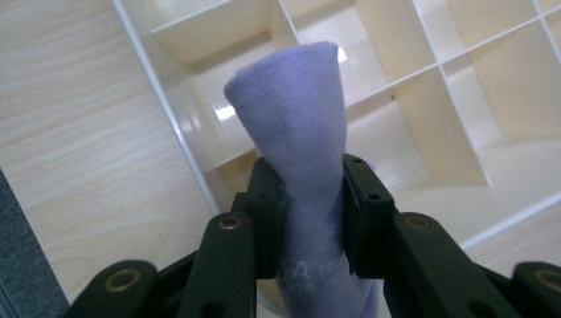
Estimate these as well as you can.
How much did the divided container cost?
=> The photo can't show what the container cost.
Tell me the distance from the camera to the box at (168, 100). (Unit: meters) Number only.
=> 0.096
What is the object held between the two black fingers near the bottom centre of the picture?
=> A rolled lilac sock or cloth
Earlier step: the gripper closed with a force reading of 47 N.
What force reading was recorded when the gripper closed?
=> 47 N
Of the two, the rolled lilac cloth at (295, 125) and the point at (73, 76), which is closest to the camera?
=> rolled lilac cloth at (295, 125)
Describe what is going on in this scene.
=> A black two-fingered gripper is holding a rolled lilac fabric item, which looks like a sock, over a cream-white tray divided into compartments. The tray rests on a pale wood-grain surface, and a patch of dark blue-grey shows at the lower left.
